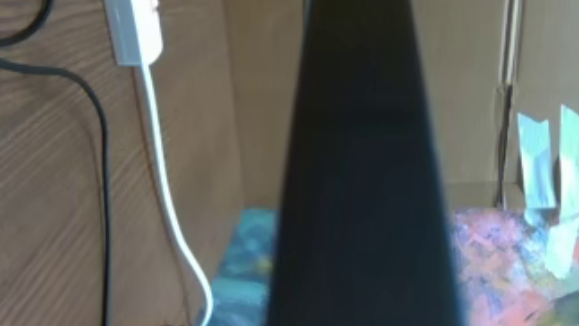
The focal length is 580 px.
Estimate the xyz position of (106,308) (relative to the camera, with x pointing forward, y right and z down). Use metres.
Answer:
(0.498, -0.149, 0.121)

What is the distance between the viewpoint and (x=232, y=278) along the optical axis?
110.9 cm

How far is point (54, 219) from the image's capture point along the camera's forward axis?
0.42 metres

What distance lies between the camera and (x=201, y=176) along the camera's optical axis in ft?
2.52

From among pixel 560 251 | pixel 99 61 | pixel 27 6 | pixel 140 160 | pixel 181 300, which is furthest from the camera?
pixel 560 251

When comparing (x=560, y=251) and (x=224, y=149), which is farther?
(x=560, y=251)

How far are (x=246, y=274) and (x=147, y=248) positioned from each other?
0.53 m

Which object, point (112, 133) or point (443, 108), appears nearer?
point (112, 133)

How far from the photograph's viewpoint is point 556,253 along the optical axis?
1000mm

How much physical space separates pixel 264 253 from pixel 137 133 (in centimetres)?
55.3

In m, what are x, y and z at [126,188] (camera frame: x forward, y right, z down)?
(0.543, -0.145, 0.024)

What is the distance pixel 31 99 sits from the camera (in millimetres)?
398

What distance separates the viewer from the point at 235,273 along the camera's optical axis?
1104mm

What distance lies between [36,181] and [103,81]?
0.12 metres

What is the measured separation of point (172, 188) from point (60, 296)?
0.24 metres

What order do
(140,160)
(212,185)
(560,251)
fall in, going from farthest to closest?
(560,251), (212,185), (140,160)

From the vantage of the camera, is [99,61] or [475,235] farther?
[475,235]

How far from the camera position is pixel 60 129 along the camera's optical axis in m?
0.43

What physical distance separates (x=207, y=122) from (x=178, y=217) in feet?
0.56

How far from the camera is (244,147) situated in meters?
0.99

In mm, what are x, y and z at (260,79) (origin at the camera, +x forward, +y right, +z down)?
(936, -43, -131)

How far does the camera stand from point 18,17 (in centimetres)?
38.7

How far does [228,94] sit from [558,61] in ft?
1.69
